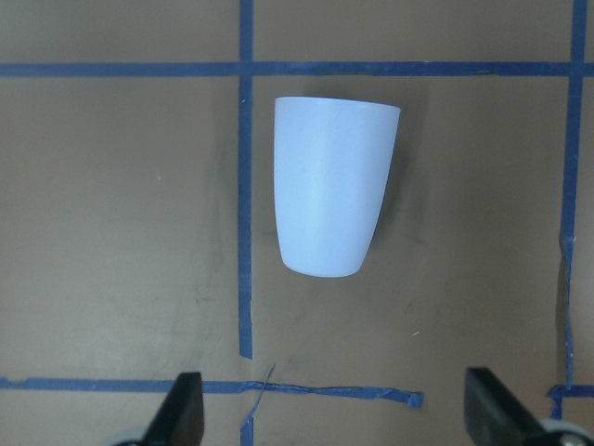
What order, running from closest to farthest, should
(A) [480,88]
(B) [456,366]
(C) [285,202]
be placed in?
(C) [285,202] → (A) [480,88] → (B) [456,366]

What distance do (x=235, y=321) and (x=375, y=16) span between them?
0.246 meters

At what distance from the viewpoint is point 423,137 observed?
1.026 feet

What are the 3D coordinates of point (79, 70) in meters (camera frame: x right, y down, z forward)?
(-0.161, -0.112, 0.315)

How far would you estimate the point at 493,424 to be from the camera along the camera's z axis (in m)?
0.123

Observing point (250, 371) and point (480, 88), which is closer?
point (480, 88)

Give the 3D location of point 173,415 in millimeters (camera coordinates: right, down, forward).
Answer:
(-34, 52, 117)

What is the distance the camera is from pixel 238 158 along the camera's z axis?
0.318 meters

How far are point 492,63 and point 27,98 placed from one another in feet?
1.113

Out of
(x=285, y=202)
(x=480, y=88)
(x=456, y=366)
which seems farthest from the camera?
(x=456, y=366)

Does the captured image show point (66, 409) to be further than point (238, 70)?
Yes

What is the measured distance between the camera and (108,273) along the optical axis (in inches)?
12.98

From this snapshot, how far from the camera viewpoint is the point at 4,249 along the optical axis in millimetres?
330

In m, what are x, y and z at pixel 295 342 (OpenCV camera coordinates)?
(-0.003, 0.091, 0.331)

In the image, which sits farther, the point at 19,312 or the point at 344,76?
the point at 19,312

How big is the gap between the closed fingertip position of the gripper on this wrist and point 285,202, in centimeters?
12.8

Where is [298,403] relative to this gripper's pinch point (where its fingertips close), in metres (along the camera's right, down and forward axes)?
(-0.012, 0.082, 0.175)

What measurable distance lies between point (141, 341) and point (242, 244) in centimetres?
11.0

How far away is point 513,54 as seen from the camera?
0.305 m

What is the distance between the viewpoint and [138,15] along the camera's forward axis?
1.018ft

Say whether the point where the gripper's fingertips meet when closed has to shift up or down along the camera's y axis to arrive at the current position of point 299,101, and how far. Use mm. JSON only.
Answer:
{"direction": "up", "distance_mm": 127}

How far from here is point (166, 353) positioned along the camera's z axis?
33.4 centimetres

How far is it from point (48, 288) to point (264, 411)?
192 millimetres

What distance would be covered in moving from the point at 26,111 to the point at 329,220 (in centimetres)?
24.3

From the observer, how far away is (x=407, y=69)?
308mm

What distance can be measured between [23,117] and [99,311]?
15.6 centimetres

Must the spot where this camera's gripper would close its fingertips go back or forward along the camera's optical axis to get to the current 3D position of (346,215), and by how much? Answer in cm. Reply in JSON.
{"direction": "forward", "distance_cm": 9.6}
